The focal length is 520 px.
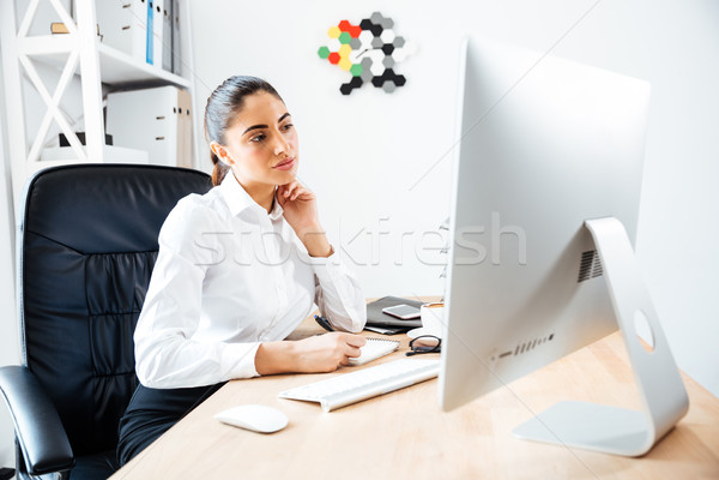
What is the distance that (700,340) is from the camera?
214cm

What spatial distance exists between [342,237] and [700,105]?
1582mm

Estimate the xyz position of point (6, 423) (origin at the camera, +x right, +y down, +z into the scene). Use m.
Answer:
(-1.19, 0.62, 1.74)

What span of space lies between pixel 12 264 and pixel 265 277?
3.43 feet

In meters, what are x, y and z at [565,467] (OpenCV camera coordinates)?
(0.24, 0.27, 0.61)

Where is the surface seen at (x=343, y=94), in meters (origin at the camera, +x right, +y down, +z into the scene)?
(-0.07, -0.65, 2.31)

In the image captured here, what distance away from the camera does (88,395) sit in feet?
3.61

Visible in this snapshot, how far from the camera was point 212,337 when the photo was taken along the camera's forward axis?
3.96 feet

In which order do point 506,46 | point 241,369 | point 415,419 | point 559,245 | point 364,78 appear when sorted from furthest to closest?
point 364,78, point 241,369, point 415,419, point 559,245, point 506,46

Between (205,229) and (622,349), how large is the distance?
0.93 metres

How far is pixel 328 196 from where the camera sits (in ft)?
7.80

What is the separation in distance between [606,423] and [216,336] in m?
0.84

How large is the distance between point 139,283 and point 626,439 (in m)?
1.04

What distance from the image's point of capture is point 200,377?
3.22 ft

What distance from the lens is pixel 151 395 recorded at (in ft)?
3.57

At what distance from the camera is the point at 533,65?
0.55 meters

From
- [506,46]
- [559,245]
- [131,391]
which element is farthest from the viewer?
[131,391]

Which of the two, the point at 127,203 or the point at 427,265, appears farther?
the point at 427,265

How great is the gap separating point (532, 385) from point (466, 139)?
56cm

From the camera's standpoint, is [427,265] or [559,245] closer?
[559,245]

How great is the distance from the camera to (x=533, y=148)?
0.56m

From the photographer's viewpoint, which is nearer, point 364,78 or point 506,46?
point 506,46

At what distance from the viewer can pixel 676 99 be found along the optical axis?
82.6 inches
